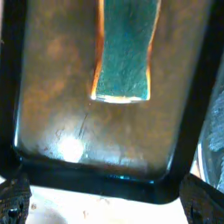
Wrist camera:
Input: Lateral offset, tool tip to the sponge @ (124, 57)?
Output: 17 mm right.
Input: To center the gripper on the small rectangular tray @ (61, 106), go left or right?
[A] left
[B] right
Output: [A] left
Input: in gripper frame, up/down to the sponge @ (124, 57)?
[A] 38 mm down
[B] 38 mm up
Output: [B] 38 mm up
